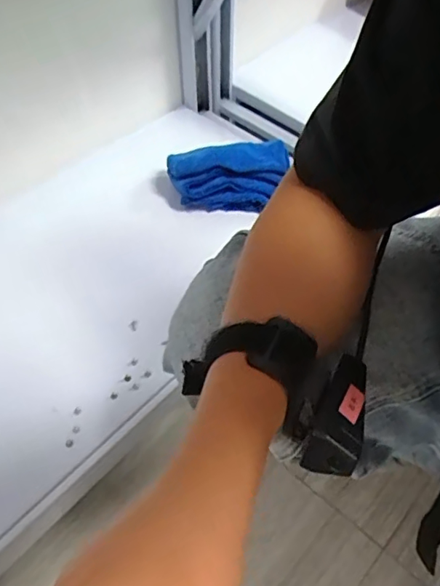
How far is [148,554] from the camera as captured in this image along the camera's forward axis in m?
0.220

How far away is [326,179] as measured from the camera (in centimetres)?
33.3

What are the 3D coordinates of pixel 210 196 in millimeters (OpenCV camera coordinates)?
(-12, -139, 779)

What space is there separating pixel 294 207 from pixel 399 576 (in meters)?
0.519

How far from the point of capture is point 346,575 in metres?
0.623

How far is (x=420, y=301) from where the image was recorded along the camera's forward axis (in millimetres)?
399

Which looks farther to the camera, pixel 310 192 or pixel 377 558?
pixel 377 558

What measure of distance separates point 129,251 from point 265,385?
523mm

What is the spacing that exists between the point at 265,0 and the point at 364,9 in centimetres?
44.5

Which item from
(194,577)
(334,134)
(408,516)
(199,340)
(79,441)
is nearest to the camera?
(194,577)

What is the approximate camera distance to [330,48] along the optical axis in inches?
49.35

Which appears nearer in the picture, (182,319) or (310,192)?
(310,192)

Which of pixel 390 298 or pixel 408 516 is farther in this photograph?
pixel 408 516

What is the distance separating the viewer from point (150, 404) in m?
0.615

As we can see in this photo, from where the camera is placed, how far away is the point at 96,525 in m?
0.672

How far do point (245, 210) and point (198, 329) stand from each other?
44.2cm

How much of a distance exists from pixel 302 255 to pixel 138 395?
354 mm

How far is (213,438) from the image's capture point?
9.85 inches

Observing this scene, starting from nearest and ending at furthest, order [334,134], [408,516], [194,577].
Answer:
1. [194,577]
2. [334,134]
3. [408,516]

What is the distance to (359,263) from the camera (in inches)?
13.11

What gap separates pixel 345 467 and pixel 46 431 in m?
0.411

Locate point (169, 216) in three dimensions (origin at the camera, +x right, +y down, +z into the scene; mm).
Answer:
(-73, -112, 792)

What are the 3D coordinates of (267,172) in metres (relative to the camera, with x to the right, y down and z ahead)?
(0.071, -0.176, 0.782)
